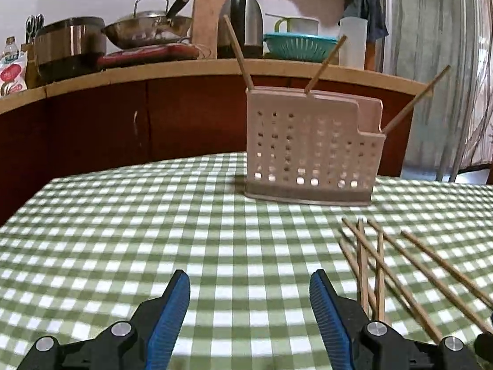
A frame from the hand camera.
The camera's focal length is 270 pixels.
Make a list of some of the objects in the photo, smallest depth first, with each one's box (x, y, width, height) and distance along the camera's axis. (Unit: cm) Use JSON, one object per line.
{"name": "wooden chopstick", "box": [342, 217, 101, 127], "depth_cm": 19.6}
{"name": "wooden chopstick", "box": [368, 219, 124, 114], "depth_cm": 20.3}
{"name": "wooden chopstick", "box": [375, 231, 11, 90], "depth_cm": 22.0}
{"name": "wooden chopstick", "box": [356, 219, 21, 97], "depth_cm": 22.8}
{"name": "wooden chopstick", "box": [339, 235, 37, 79], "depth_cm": 26.4}
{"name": "beige plastic basket", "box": [245, 87, 140, 118], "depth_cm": 32.4}
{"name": "silver rice cooker", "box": [34, 16, 73, 68], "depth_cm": 64.4}
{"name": "teal plastic basket", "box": [264, 32, 73, 30], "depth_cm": 81.1}

